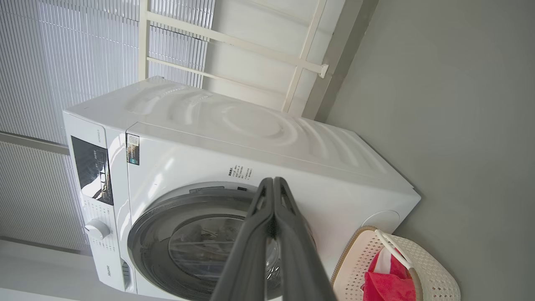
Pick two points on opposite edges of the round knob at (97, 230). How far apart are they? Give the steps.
Actual size ≈ 5.3 cm
Endpoints: (88, 221), (104, 237)
Apparent size = √((104 - 88)² + (237 - 221)²) = 23 px
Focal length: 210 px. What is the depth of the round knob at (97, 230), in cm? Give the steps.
Distance from the camera = focal length × actual size / apparent size = 210 × 5.3 / 23 = 48.4 cm
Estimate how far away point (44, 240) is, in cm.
188.0
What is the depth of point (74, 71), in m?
1.242
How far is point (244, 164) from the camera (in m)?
0.422
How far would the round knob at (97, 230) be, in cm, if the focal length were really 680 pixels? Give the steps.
Distance from the camera = focal length × actual size / apparent size = 680 × 5.3 / 23 = 156.7 cm
